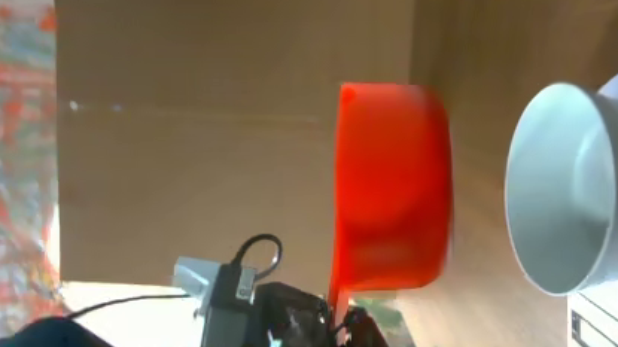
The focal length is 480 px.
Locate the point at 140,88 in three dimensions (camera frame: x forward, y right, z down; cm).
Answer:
(105.4, -35.6, -18.2)

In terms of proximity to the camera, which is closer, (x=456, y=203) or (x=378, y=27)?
(x=456, y=203)

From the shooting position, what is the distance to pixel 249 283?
307 mm

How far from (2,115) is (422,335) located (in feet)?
6.24

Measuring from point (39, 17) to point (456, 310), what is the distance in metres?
1.93

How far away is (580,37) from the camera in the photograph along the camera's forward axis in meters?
0.39

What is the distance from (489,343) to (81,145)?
0.91 metres

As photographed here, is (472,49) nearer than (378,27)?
Yes

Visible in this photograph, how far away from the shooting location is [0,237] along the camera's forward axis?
211.7cm

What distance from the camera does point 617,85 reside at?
278 mm

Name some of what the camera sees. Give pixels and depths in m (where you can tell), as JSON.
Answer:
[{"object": "empty bowl", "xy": [587, 192], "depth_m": 0.303}, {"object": "spoon", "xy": [392, 192]}]

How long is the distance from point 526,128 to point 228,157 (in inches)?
32.94

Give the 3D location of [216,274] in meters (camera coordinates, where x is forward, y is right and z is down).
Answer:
(0.315, -0.058, 0.064)

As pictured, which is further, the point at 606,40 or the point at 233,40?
the point at 233,40

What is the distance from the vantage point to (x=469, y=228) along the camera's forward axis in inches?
25.14

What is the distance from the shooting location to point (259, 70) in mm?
1046

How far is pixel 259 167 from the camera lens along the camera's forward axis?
108.9 centimetres

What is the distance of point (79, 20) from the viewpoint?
3.363 ft
